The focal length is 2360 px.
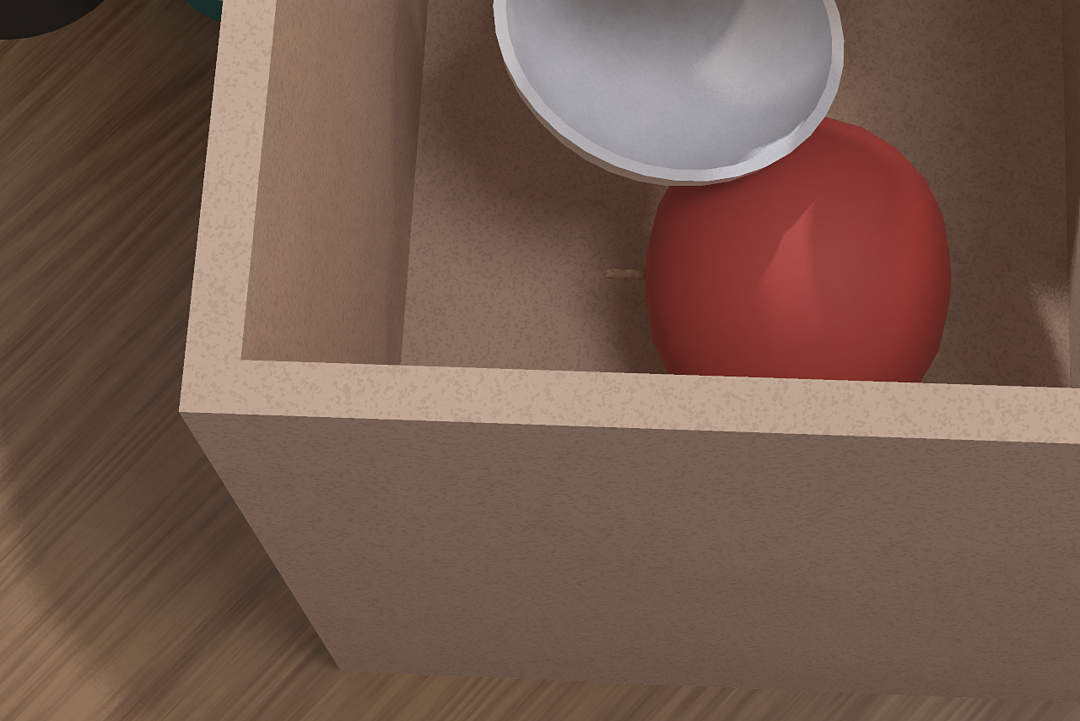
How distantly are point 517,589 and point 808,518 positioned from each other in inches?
3.56

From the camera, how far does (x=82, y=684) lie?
2.035 ft

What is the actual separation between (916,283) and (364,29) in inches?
5.72

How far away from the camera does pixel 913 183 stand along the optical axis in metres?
0.579

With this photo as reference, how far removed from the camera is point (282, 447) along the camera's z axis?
16.85 inches

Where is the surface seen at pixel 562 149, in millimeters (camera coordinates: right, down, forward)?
(6, -59, 661)

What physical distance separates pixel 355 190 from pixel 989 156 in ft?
0.655

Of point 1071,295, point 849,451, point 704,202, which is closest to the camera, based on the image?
point 849,451

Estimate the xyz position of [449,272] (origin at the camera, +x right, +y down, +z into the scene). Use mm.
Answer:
(-25, -24, 650)

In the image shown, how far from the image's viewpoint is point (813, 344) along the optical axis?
563 mm

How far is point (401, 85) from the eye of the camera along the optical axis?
623 millimetres

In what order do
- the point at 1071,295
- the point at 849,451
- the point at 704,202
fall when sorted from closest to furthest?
the point at 849,451 → the point at 704,202 → the point at 1071,295

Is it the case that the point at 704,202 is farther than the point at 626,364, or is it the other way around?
the point at 626,364

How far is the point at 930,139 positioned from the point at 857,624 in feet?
0.573

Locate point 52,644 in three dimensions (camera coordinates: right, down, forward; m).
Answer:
(-0.129, 0.075, 0.624)

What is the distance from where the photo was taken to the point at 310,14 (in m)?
0.474

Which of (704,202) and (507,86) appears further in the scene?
(507,86)

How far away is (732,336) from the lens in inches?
22.32

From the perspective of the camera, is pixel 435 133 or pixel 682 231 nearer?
pixel 682 231

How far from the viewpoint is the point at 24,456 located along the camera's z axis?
0.642 m

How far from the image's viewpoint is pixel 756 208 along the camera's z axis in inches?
22.24

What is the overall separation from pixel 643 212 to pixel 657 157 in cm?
8.0

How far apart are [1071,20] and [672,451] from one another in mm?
284
